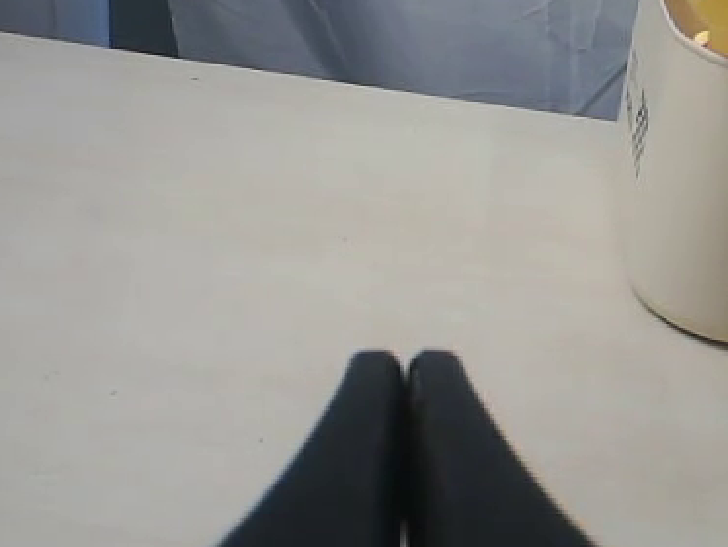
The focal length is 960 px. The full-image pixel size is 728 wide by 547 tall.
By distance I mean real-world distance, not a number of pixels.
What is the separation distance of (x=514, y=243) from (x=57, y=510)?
27.6cm

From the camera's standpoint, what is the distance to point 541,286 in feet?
1.634

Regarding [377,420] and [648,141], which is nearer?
[377,420]

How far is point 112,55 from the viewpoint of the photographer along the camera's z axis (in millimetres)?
690

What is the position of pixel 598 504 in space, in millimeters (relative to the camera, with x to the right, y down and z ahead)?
(90, 88, 382)

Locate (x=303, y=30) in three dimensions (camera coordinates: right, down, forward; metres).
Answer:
(-0.058, -0.229, 0.890)

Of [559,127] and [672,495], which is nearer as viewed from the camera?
[672,495]

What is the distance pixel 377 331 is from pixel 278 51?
0.530m

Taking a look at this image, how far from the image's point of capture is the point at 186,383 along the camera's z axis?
1.364 ft

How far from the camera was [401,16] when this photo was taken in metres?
0.835

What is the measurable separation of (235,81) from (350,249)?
22.2 cm

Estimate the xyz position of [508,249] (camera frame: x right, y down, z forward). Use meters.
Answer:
(0.079, -0.013, 0.525)

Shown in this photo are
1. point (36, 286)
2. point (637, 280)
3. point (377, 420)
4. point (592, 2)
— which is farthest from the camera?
point (592, 2)

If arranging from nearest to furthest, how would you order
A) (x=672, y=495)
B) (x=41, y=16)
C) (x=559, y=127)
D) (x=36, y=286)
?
(x=672, y=495)
(x=36, y=286)
(x=559, y=127)
(x=41, y=16)

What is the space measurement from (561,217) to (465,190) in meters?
0.059

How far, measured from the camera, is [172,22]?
97.3 centimetres

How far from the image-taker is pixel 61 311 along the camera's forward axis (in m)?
0.447

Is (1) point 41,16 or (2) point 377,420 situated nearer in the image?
(2) point 377,420

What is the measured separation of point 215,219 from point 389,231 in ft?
0.310

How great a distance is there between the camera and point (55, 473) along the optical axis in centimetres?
37.1

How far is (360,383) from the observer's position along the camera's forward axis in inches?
4.22

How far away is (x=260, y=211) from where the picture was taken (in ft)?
1.749

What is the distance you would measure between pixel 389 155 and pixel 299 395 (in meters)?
0.229
